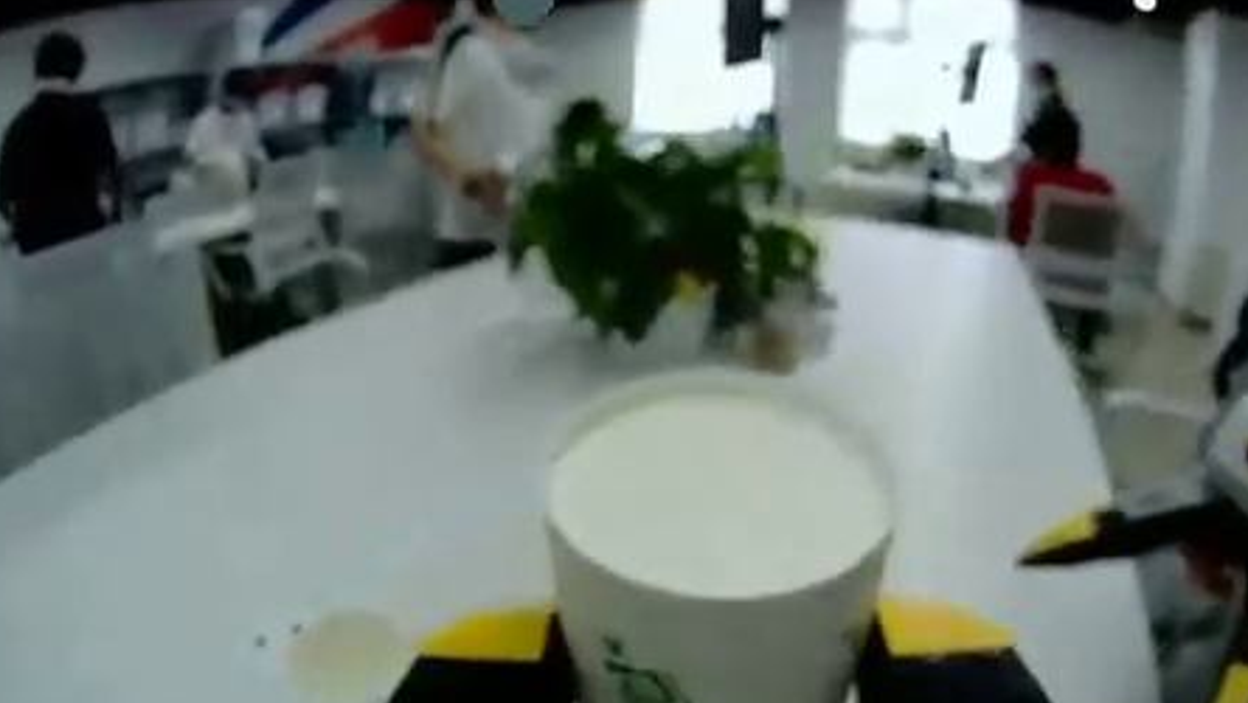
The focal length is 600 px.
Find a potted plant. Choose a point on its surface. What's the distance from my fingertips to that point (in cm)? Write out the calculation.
Where the fingertips would meet: pixel (683, 580), depth ≈ 12.4 cm
Potted plant: pixel (659, 229), depth ≈ 61.9 cm
Ahead = object depth − fingertip depth = 61.9 − 12.4 = 49.5 cm
Right of the fingertips ≈ -3.5 cm
Down from the fingertips ≈ -17.5 cm
Total distance = √(ahead² + right² + down²) = √(49.5² + (-3.5)² + (-17.5)²) = 52.6 cm
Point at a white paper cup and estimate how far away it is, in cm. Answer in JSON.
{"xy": [718, 608], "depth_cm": 6.7}
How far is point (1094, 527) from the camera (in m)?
0.263
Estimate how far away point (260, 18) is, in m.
3.370
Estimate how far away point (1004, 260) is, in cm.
149.1
